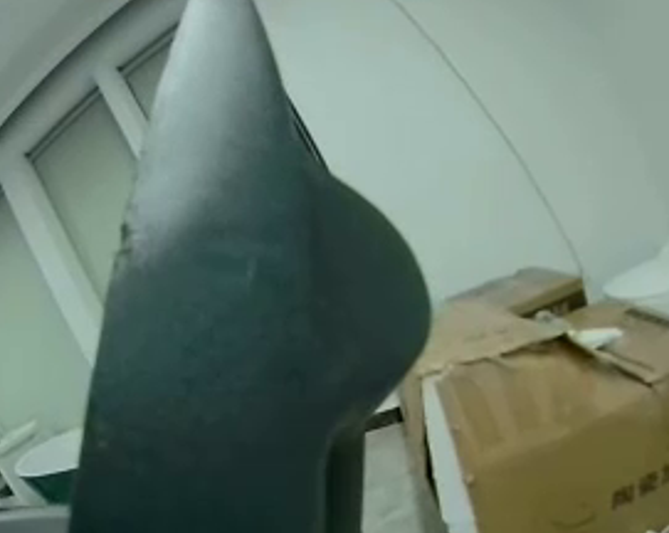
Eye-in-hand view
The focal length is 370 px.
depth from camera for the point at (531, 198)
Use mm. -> Maybe 1780 mm.
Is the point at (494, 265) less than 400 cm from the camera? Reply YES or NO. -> YES.
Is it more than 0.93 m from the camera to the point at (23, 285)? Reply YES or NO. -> YES.
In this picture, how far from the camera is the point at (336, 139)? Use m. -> Close to 1.842 m.
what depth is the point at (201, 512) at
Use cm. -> The camera is 4.5 cm from the point at (201, 512).
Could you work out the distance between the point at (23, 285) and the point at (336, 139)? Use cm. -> About 231.8 cm apart.
